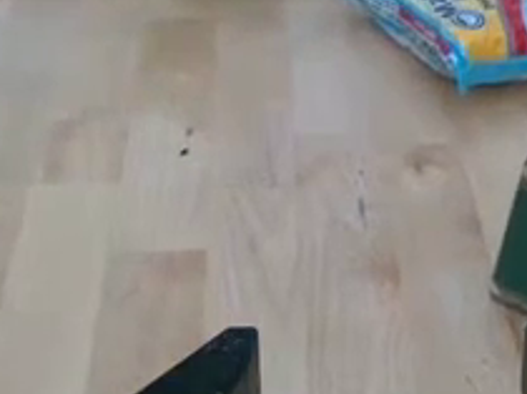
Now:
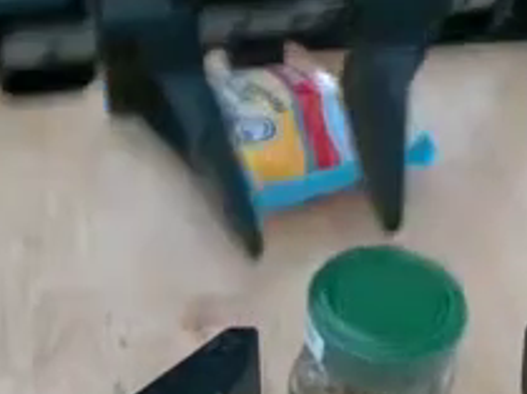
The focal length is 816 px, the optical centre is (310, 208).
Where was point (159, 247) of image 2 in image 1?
[383, 108]
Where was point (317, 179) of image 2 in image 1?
[515, 64]
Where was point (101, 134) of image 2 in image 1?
[331, 23]
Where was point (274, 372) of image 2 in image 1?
[480, 201]
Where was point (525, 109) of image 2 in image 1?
out of view
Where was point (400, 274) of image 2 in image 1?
out of view
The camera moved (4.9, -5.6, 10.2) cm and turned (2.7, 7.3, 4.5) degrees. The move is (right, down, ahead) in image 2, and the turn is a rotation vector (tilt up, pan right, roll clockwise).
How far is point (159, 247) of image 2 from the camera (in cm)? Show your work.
Match in image 1: (383, 108)
Lens distortion: small
Without the rotation = (383, 108) rotated by (-2.7, -7.3, -4.5) degrees = (272, 146)
Shift in x = 272 - 159 = 113 px
Pixels from centre = 272 - 310 = -38 px
Depth = (focal length * move right - pixels from centre * move ahead) / shift = (816 * 4.9 - (-38) * 10.2) / 113 = (3998.4 - (-387.6)) / 113 = 4386 / 113 = 38.8 cm
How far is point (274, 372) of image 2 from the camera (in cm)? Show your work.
Match in image 1: (480, 201)
Lens distortion: small
Without the rotation = (480, 201) rotated by (-2.7, -7.3, -4.5) degrees = (374, 230)
Shift in y = 230 - 372 = -142 px
Pixels from centre = 230 - 208 = 22 px
Depth = (focal length * move down - pixels from centre * move ahead) / shift = (816 * (-5.6) - 22 * 10.2) / (-142) = (-4569.6 - 224.4) / (-142) = -4794 / (-142) = 33.8 cm
